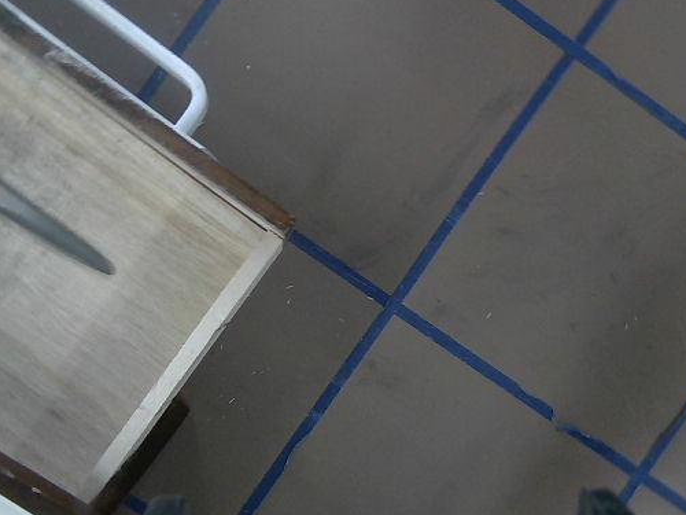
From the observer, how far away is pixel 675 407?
1.642 ft

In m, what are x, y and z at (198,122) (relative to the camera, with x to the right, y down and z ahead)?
(-0.077, -0.071, 0.340)

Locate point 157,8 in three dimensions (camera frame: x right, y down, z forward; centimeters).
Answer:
(-13.9, -18.5, 47.8)

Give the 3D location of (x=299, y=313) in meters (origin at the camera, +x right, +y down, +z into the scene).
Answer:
(-0.033, 0.043, 0.486)

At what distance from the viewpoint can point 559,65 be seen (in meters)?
0.49

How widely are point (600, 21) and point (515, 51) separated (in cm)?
6.9

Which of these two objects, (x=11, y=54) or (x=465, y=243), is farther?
(x=465, y=243)

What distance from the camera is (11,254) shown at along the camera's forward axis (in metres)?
0.35

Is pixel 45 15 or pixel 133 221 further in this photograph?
pixel 45 15

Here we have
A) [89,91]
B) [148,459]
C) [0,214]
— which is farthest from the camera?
[148,459]

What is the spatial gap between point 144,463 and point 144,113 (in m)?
0.28

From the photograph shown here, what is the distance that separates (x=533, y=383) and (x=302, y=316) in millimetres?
186

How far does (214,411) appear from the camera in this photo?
484 mm

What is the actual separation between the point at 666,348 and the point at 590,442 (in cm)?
9.4

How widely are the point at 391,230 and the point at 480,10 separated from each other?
0.18 metres

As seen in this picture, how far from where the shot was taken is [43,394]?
1.154 ft

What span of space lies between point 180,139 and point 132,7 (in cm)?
23.3

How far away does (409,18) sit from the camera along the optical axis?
0.49 m

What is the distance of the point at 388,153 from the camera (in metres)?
0.49

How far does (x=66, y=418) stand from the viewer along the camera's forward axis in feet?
1.16

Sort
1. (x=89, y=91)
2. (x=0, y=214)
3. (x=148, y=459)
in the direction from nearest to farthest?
(x=89, y=91) → (x=0, y=214) → (x=148, y=459)

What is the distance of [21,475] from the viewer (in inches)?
10.93

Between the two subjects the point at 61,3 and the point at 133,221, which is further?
the point at 61,3
